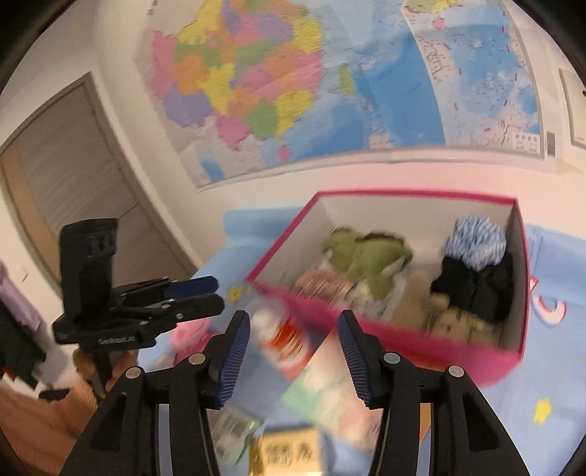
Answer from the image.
How much is the distance from pixel 339,237 to pixel 206,206? Answer in cm. Just the number. -> 66.0
How much is the distance from pixel 422,182 to pixel 390,360? Answer in cm. Just the number. -> 26.5
How much is the distance from pixel 132,348 to pixel 238,426? Answer in cm. Just the number. -> 15.4
Give the depth of pixel 238,426 relative to the camera. Answer in cm. Just the number. -> 19.5
Please report the distance between the lens and pixel 206,206. Answer in cm. Just the number. -> 79.5
I want to know how far pixel 390,360 is from the camera. Answer in cm. Just the number. -> 7.2
